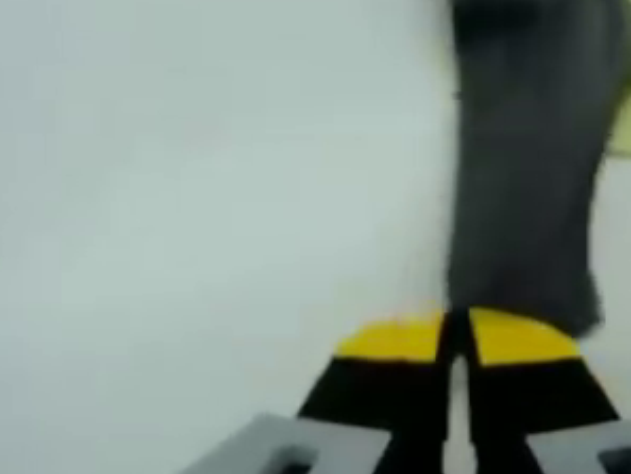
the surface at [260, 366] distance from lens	7.0 inches
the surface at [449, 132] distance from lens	7.6 inches
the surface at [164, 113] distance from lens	8.5 inches
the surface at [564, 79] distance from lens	6.6 inches
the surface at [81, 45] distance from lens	9.5 inches
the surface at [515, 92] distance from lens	6.9 inches
